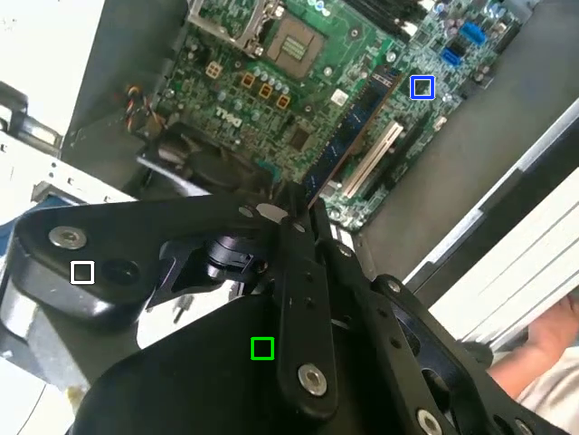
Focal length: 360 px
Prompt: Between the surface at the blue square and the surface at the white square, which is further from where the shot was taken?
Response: The surface at the blue square, by depth.

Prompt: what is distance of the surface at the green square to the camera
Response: It's 74 mm away.

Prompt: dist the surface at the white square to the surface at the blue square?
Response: About 336 mm apart.

